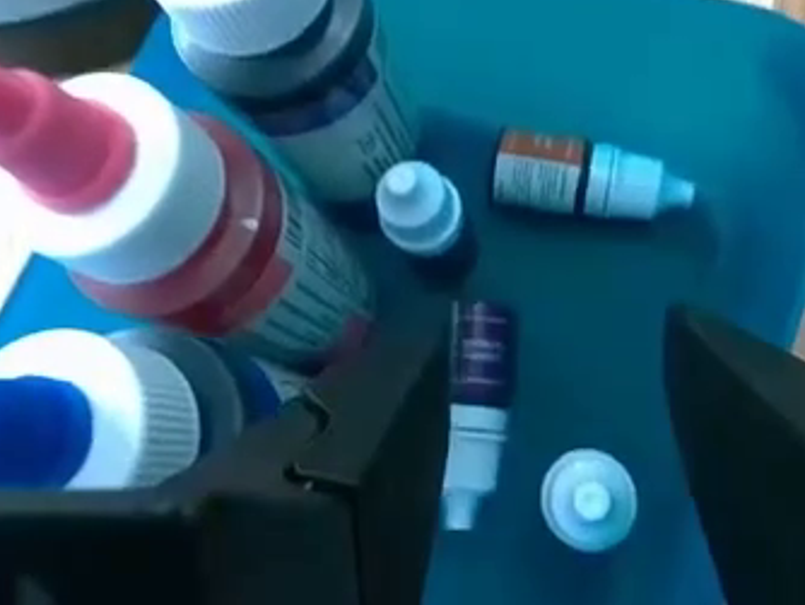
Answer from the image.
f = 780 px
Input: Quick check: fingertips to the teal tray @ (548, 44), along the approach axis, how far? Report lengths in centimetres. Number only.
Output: 7.3
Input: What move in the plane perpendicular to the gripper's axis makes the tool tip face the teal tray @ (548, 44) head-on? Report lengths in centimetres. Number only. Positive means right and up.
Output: [+0.0, +3.1]
